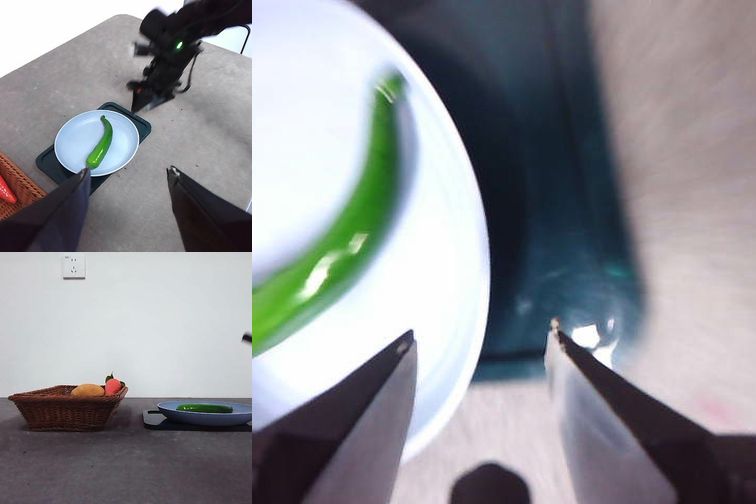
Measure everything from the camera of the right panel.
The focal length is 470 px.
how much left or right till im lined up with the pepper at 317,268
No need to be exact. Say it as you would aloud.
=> Left by seven centimetres
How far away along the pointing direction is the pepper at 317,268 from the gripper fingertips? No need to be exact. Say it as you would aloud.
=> Seven centimetres
